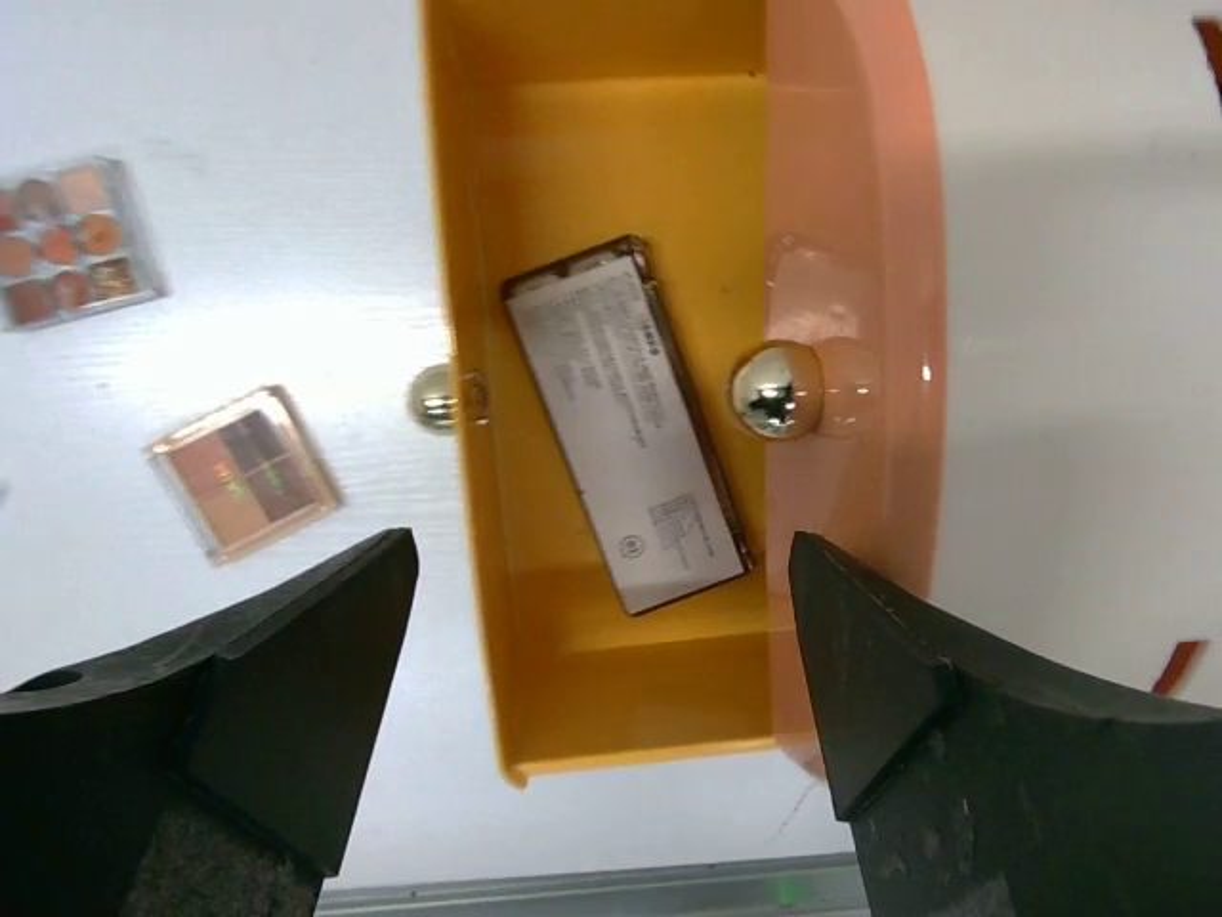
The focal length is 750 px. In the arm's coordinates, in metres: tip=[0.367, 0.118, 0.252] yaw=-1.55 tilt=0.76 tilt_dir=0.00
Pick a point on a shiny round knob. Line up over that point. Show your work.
Shiny round knob: at (778, 381)
Spot straight below the gripper: (605, 471)
Gap right in the picture ≈ 0.037 m
Gap up in the picture ≈ 0.033 m
Picture right, in the arm's axes = (cos(yaw), sin(yaw)) = (cos(-1.55), sin(-1.55)) = (0.021, -1.000)
Picture up, in the arm's axes = (-sin(yaw), cos(yaw)) = (1.000, 0.021)
Move = gap right × picture right + gap up × picture up = 0.037 × (0.021, -1.000) + 0.033 × (1.000, 0.021) = (0.034, -0.036) m
Goal = tip + move = (0.367, 0.118) + (0.034, -0.036) = (0.401, 0.082) m
Distance to move = √(0.034² + (-0.036)²) = 0.050 m
Lined up already (within 0.02 m)? 0.050 ≥ 0.02, so no
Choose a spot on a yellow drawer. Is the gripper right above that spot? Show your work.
Yellow drawer: at (596, 123)
Spot straight below the gripper: (605, 471)
Gap right in the picture ≈ -0.003 m
Gap up in the picture ≈ 0.121 m
Picture right, in the arm's axes = (cos(yaw), sin(yaw)) = (cos(-1.55), sin(-1.55)) = (0.021, -1.000)
Picture up, in the arm's axes = (-sin(yaw), cos(yaw)) = (1.000, 0.021)
Move = gap right × picture right + gap up × picture up = -0.003 × (0.021, -1.000) + 0.121 × (1.000, 0.021) = (0.121, 0.006) m
Goal = tip + move = (0.367, 0.118) + (0.121, 0.006) = (0.488, 0.124) m
Distance to move = √(0.121² + 0.006²) = 0.121 m
Lined up (within 0.02 m)? 0.121 ≥ 0.02, so no
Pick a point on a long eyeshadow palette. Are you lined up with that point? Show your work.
Long eyeshadow palette: at (243, 469)
Spot straight below the gripper: (605, 471)
Gap right in the picture ≈ -0.180 m
Gap up in the picture ≈ -0.013 m
Picture right, in the arm's axes = (cos(yaw), sin(yaw)) = (cos(-1.55), sin(-1.55)) = (0.021, -1.000)
Picture up, in the arm's axes = (-sin(yaw), cos(yaw)) = (1.000, 0.021)
Move = gap right × picture right + gap up × picture up = -0.180 × (0.021, -1.000) + (-0.013) × (1.000, 0.021) = (-0.017, 0.180) m
Goal = tip + move = (0.367, 0.118) + (-0.017, 0.180) = (0.350, 0.298) m
Distance to move = √((-0.017)² + 0.180²) = 0.181 m
Lined up (within 0.02 m)? 0.181 ≥ 0.02, so no
